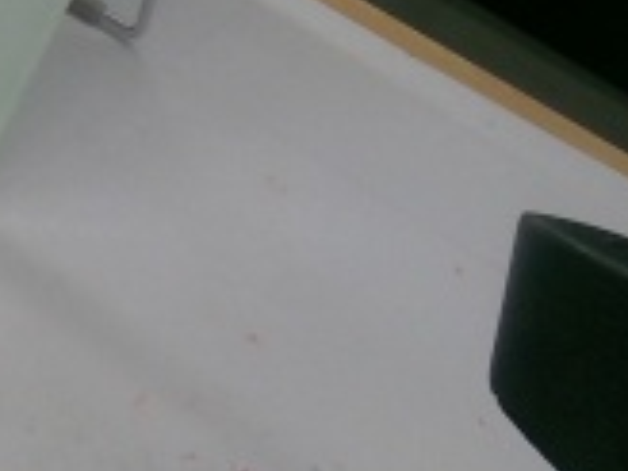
nearer of point (269,166) and point (74,457) = point (74,457)
nearer of point (538,312) and point (147,269) = point (538,312)
distance from point (147,269) to point (227,246) (centimetres) = 3.4
